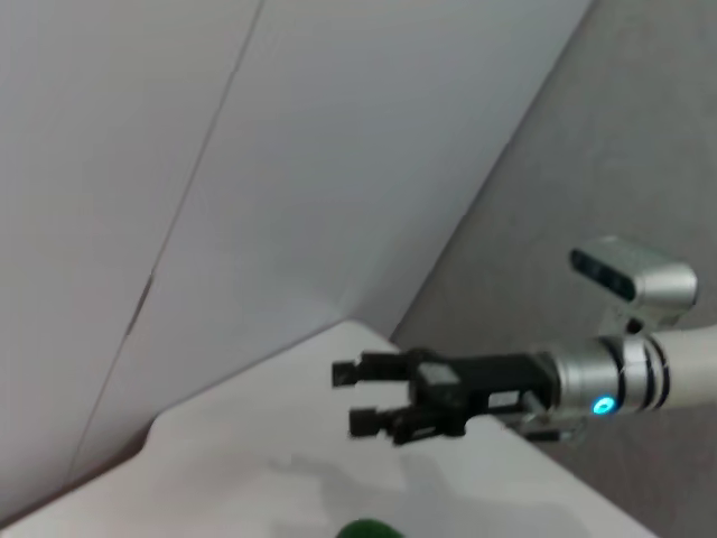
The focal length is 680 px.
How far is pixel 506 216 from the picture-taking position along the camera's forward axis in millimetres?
1107

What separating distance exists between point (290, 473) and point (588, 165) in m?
0.704

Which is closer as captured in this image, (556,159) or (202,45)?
(202,45)

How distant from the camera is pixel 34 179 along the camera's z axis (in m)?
0.303

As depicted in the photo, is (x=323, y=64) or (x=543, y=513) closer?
(x=323, y=64)

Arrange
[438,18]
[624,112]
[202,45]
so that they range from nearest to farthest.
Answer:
1. [202,45]
2. [438,18]
3. [624,112]

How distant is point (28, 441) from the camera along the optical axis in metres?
0.422

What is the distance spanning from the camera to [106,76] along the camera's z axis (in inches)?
11.94

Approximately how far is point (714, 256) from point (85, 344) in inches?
35.36

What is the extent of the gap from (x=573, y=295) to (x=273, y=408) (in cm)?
62.3

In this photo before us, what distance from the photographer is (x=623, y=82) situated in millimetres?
1001

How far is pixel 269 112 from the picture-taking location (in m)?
0.435

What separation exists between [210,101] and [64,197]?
9.7 centimetres

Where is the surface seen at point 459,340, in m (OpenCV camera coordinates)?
(0.189, 0.118, 1.184)

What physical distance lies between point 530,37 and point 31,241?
0.688 m

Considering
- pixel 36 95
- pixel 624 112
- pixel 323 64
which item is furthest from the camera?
pixel 624 112

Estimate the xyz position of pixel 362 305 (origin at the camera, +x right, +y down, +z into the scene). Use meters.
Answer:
(0.015, 0.045, 0.910)

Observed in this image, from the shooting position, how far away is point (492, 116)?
905 mm

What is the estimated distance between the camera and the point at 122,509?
18.29 inches

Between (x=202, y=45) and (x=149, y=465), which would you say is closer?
(x=202, y=45)

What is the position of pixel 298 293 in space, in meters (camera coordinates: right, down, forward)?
(-0.052, 0.021, 0.674)

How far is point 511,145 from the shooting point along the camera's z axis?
3.550ft

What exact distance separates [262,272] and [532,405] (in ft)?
0.797
